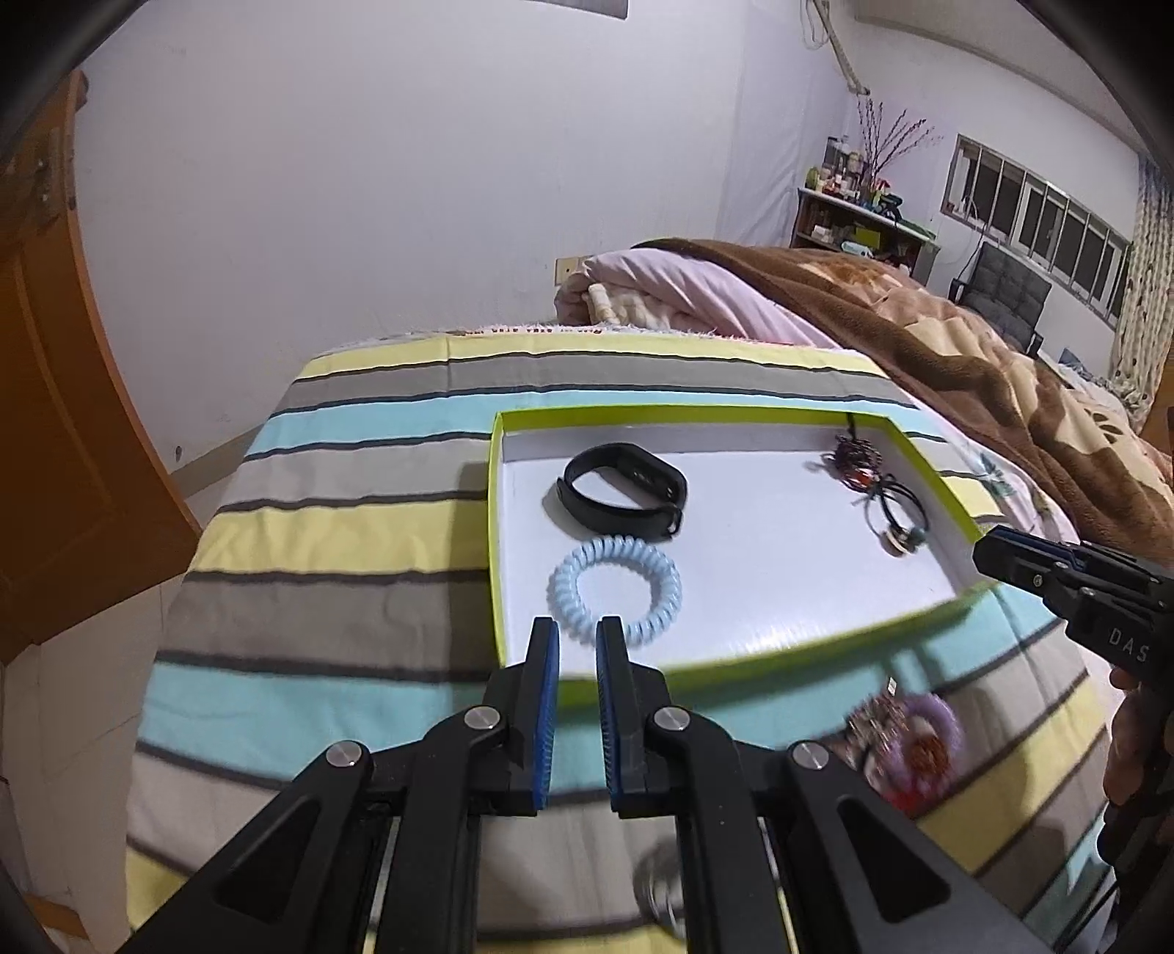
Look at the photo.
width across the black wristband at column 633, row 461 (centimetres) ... 6.4
